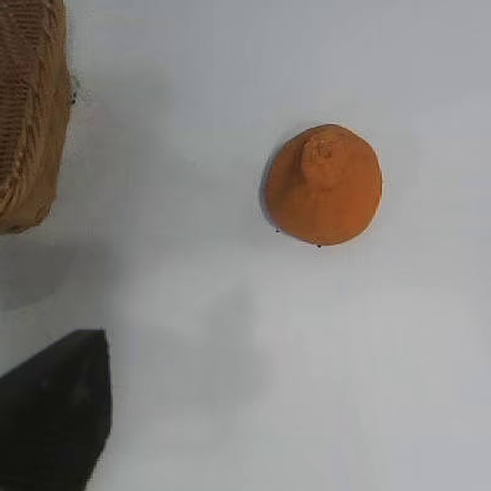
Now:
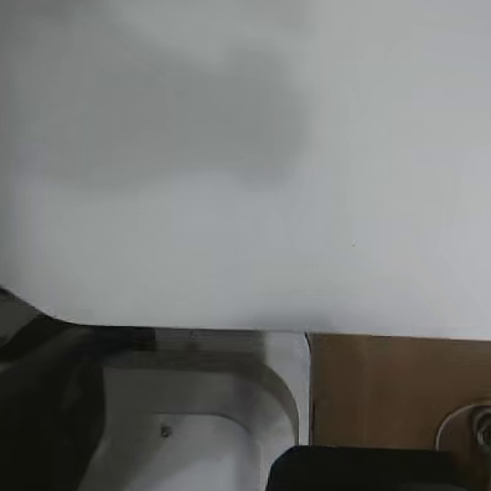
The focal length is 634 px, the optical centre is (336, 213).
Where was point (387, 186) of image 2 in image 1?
out of view
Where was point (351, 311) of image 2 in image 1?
out of view
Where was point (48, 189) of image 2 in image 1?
out of view
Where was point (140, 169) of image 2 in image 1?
out of view
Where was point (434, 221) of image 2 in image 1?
out of view
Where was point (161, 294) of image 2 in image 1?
out of view
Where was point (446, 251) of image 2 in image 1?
out of view
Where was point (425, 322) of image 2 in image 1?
out of view
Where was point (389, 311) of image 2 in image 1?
out of view
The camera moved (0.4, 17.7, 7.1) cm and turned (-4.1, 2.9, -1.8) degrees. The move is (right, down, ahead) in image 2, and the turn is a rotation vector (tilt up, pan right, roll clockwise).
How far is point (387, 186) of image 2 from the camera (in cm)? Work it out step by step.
Match in image 1: out of view, so can't triangulate
Estimated depth ≈ 30.7 cm
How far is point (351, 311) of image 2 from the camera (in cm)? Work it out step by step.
Match in image 1: out of view, so can't triangulate
Estimated depth ≈ 30.0 cm
